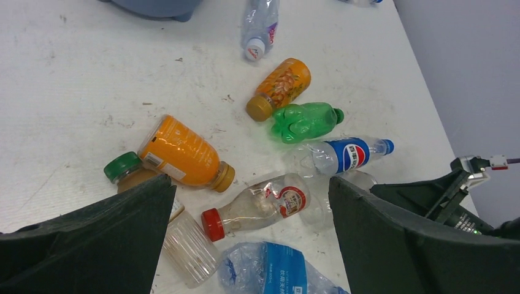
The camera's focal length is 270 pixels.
Looking from the camera, where would a wedge on the green cap at [129, 159] stop it from drifting sideways into the green bottle at [306, 120], right or left? Answer: right
If crop_x is updated from the green cap at [129, 159]'s center x to the orange bottle at [287, 81]'s center x, does the crop move toward the left or right? Answer: right
